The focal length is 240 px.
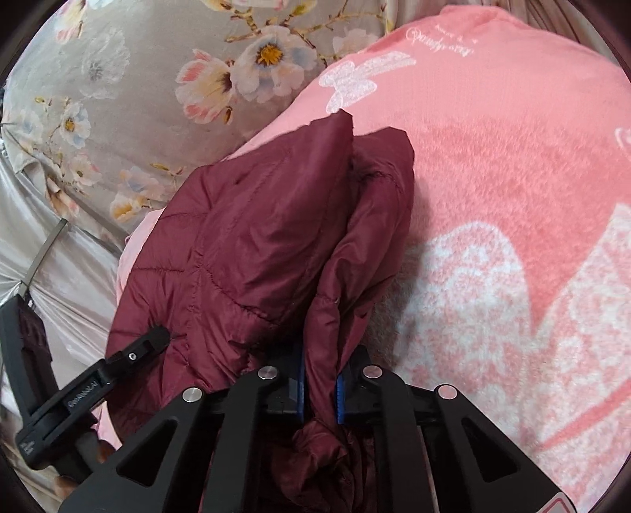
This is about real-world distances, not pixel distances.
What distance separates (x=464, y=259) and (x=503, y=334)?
0.164 ft

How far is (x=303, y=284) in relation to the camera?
91mm

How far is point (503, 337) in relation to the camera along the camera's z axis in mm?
91

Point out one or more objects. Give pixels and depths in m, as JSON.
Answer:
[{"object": "blanket", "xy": [512, 197], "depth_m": 0.117}]

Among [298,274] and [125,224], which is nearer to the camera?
[298,274]

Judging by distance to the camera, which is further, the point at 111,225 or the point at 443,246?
the point at 111,225

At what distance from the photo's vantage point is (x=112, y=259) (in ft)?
2.367

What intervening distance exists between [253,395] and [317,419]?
0.028 meters

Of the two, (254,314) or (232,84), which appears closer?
(254,314)

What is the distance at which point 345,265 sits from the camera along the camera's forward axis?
8.9 cm

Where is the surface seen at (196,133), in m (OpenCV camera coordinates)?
(-0.333, -0.364, 0.546)

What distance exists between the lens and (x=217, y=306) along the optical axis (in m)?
0.098

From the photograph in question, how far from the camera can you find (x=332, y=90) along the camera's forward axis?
0.423 meters

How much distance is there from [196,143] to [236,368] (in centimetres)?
70.1

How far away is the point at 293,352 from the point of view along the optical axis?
91 mm

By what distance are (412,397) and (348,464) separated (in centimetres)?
3.9

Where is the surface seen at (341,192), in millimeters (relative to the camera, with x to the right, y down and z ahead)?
(10, -29, 95)

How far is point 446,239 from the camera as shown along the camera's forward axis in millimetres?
138
